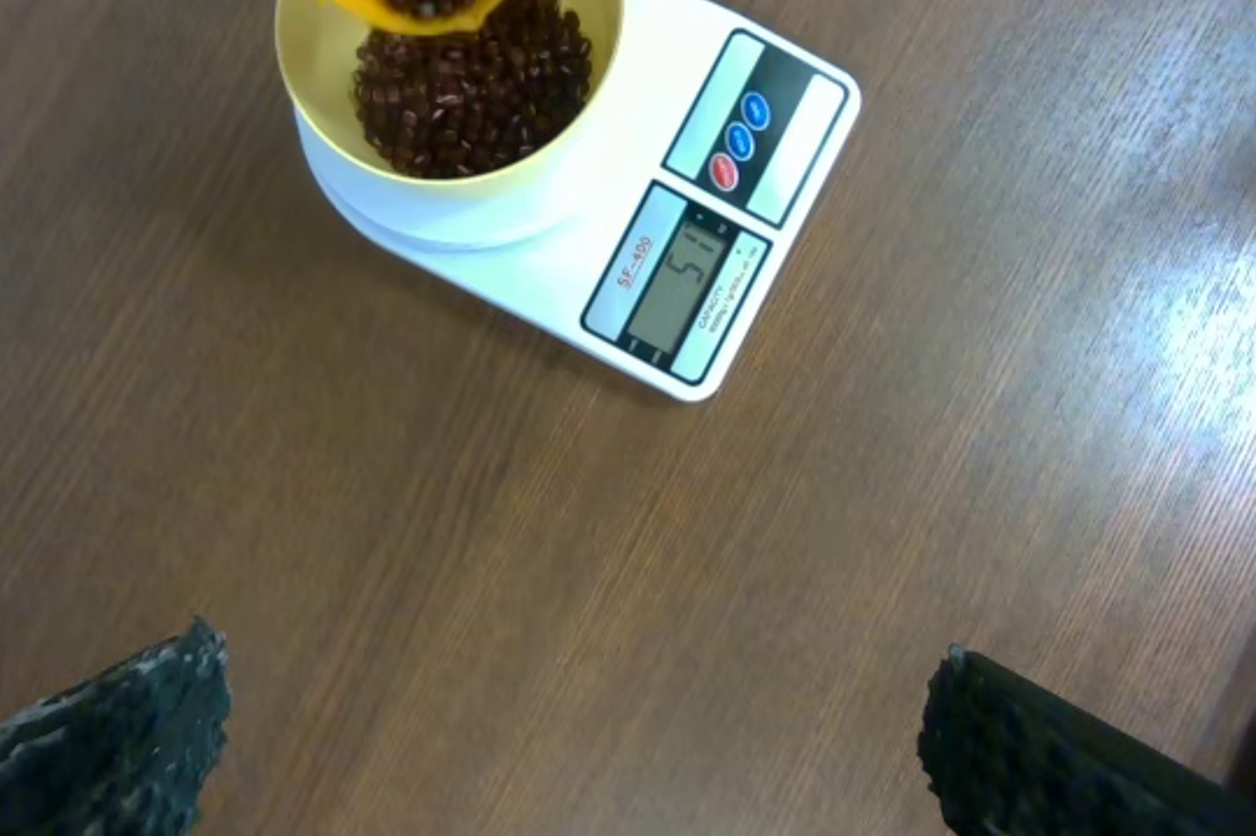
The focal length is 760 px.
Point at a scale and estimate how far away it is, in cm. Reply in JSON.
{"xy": [625, 252], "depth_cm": 30.6}
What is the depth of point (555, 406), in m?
0.324
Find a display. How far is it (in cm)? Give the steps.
Location: (688, 266)
Opposite edges: (647, 344), (707, 231)
Span in pixels = √((707 - 647)² + (344 - 231)²) = 128 px
Real span ≈ 5.2 cm
Distance = focal length × real span / span in pixels = 760 × 5.2 / 128 = 30.9 cm
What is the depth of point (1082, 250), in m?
0.315
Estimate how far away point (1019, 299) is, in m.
0.315
